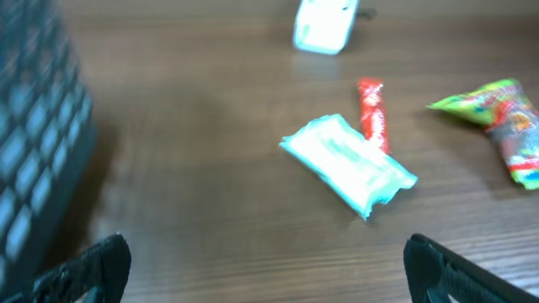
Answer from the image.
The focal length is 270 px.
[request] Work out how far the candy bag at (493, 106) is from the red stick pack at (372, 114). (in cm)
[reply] 15.0 cm.
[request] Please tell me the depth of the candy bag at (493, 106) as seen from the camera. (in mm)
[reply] 344 mm.
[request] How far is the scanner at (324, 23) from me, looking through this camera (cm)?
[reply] 46.8 cm.
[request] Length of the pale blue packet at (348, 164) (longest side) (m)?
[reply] 0.117 m.
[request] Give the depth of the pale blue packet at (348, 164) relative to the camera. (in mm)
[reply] 280 mm.
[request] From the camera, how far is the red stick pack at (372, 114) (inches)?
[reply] 14.1 in.
